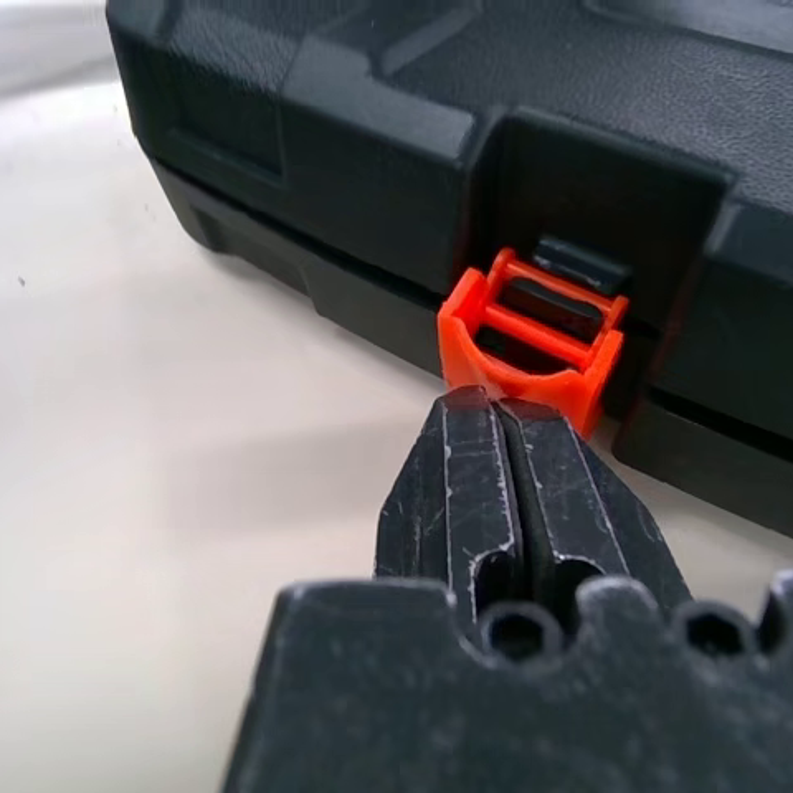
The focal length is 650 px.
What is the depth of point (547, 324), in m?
0.10
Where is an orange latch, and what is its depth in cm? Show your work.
Location: (534, 332)
Opposite edges: (441, 304), (613, 367)
Apparent size = sqrt((613 - 441)^2 + (367 - 304)^2) = 183 px
Actual size ≈ 2.8 cm
Depth = focal length * actual size / apparent size = 650 * 2.8 / 183 = 9.9 cm
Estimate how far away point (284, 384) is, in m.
0.14
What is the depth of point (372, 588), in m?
0.05
